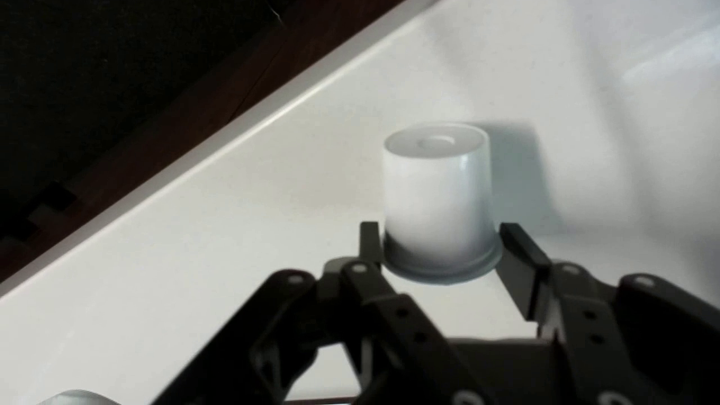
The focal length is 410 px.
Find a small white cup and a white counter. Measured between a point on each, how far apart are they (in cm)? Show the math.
Small white cup: at (439, 197), depth: about 13.9 cm
White counter: at (253, 225), depth: about 20.2 cm
Difference in the image plane: about 8.0 cm
Depth difference = 20.2 - 13.9 = 6.3 cm
Total distance = sqrt(difference in the image plane^2 + depth difference^2) = sqrt(8.0^2 + 6.3^2) = 10.2 cm
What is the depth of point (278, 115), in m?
0.17
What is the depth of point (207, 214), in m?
0.20
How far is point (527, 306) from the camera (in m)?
0.14
